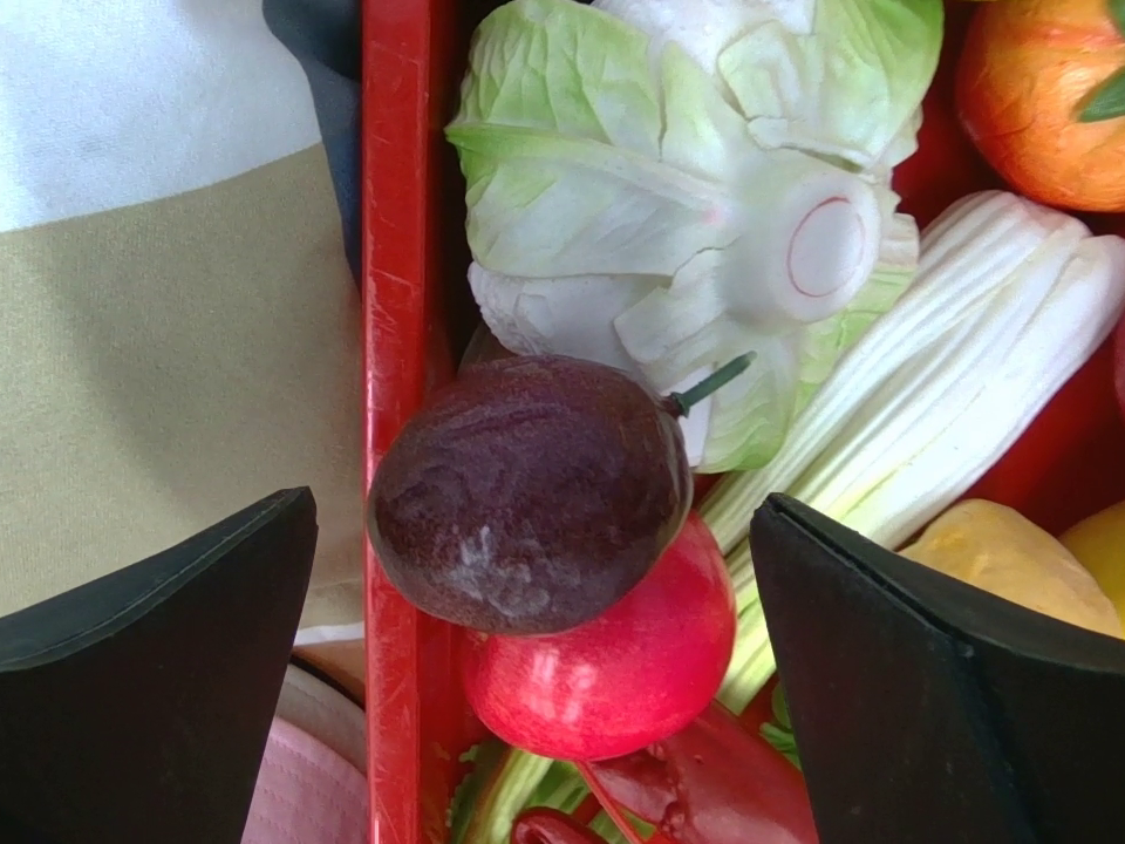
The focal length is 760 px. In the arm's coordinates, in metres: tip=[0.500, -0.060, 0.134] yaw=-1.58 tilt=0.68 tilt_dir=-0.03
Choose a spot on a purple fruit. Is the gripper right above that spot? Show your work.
Purple fruit: pixel (530, 492)
Spot straight below the gripper: (527, 506)
Gap right in the image ≈ 0.001 m
Gap up in the image ≈ 0.007 m
Image right, in the arm's axes = (cos(yaw), sin(yaw)) = (cos(-1.58), sin(-1.58)) = (-0.009, -1.000)
Image up, in the arm's axes = (-sin(yaw), cos(yaw)) = (1.000, -0.009)
Move = gap right * image right + gap up * image up = 0.001 * (-0.009, -1.000) + 0.007 * (1.000, -0.009) = (0.007, -0.001) m
New position = tip + move = (0.500, -0.060) + (0.007, -0.001) = (0.507, -0.061) m
Distance to move = sqrt(0.007^2 + (-0.001)^2) = 0.007 m
Lined up (within 0.02 m)? 0.007 < 0.02, so yes
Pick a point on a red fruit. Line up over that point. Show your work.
Red fruit: pixel (609, 660)
Spot straight below the gripper: (527, 506)
Gap right in the image ≈ 0.019 m
Gap up in the image ≈ -0.047 m
Image right, in the arm's axes = (cos(yaw), sin(yaw)) = (cos(-1.58), sin(-1.58)) = (-0.009, -1.000)
Image up, in the arm's axes = (-sin(yaw), cos(yaw)) = (1.000, -0.009)
Move = gap right * image right + gap up * image up = 0.019 * (-0.009, -1.000) + (-0.047) * (1.000, -0.009) = (-0.047, -0.019) m
New position = tip + move = (0.500, -0.060) + (-0.047, -0.019) = (0.453, -0.079) m
Distance to move = sqrt((-0.047)^2 + (-0.019)^2) = 0.051 m
Lined up before moving (within 0.02 m)? 0.051 >= 0.02, so no
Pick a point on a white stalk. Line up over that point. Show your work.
White stalk: pixel (918, 369)
Spot straight below the gripper: (527, 506)
Gap right in the image ≈ 0.109 m
Gap up in the image ≈ 0.016 m
Image right, in the arm's axes = (cos(yaw), sin(yaw)) = (cos(-1.58), sin(-1.58)) = (-0.009, -1.000)
Image up, in the arm's axes = (-sin(yaw), cos(yaw)) = (1.000, -0.009)
Move = gap right * image right + gap up * image up = 0.109 * (-0.009, -1.000) + 0.016 * (1.000, -0.009) = (0.015, -0.109) m
New position = tip + move = (0.500, -0.060) + (0.015, -0.109) = (0.515, -0.169) m
Distance to move = sqrt(0.015^2 + (-0.109)^2) = 0.110 m
Lined up before moving (within 0.02 m)? 0.110 >= 0.02, so no
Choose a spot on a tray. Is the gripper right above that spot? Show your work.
Tray: pixel (389, 211)
Spot straight below the gripper: (527, 506)
Gap right in the image ≈ -0.029 m
Gap up in the image ≈ 0.058 m
Image right, in the arm's axes = (cos(yaw), sin(yaw)) = (cos(-1.58), sin(-1.58)) = (-0.009, -1.000)
Image up, in the arm's axes = (-sin(yaw), cos(yaw)) = (1.000, -0.009)
Move = gap right * image right + gap up * image up = -0.029 * (-0.009, -1.000) + 0.058 * (1.000, -0.009) = (0.058, 0.028) m
New position = tip + move = (0.500, -0.060) + (0.058, 0.028) = (0.558, -0.032) m
Distance to move = sqrt(0.058^2 + 0.028^2) = 0.064 m
Lined up (within 0.02 m)? 0.064 >= 0.02, so no
